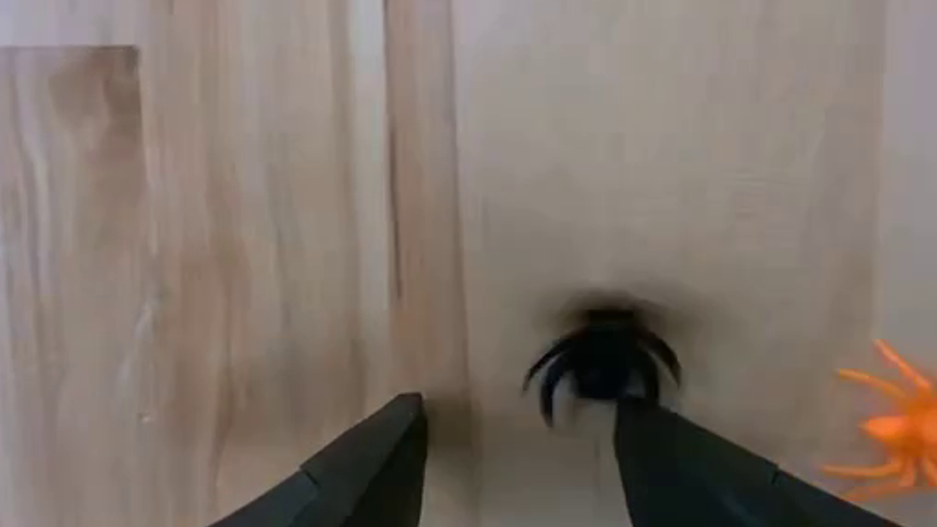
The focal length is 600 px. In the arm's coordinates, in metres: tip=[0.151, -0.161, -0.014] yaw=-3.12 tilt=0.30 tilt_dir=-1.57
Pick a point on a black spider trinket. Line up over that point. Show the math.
Black spider trinket: at (602, 362)
Going straight down, the gripper lands at: (529, 424)
Offset right in the image: about 0.013 m
Offset up in the image: about 0.012 m
Image right, in the arm's axes = (cos(yaw), sin(yaw)) = (cos(-3.12), sin(-3.12)) = (-1.000, -0.022)
Image up, in the arm's axes = (-sin(yaw), cos(yaw)) = (0.022, -1.000)
Move = offset right * image right + offset up * image up = 0.013 * (-1.000, -0.022) + 0.012 * (0.022, -1.000) = (-0.013, -0.012) m
Target = tip + move = (0.151, -0.161) + (-0.013, -0.012) = (0.138, -0.173) m
Length of the move = sqrt((-0.013)^2 + (-0.012)^2) = 0.018 m
Lined up already (within 0.02 m)? 0.018 < 0.02, so yes
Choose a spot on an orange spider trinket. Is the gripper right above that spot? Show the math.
Orange spider trinket: at (913, 424)
Going straight down, the gripper lands at: (529, 424)
Offset right in the image: about 0.072 m
Offset up in the image: about -0.001 m
Image right, in the arm's axes = (cos(yaw), sin(yaw)) = (cos(-3.12), sin(-3.12)) = (-1.000, -0.022)
Image up, in the arm's axes = (-sin(yaw), cos(yaw)) = (0.022, -1.000)
Move = offset right * image right + offset up * image up = 0.072 * (-1.000, -0.022) + (-0.001) * (0.022, -1.000) = (-0.072, -0.001) m
Target = tip + move = (0.151, -0.161) + (-0.072, -0.001) = (0.079, -0.162) m
Length of the move = sqrt((-0.072)^2 + (-0.001)^2) = 0.072 m
Lined up (within 0.02 m)? 0.072 >= 0.02, so no
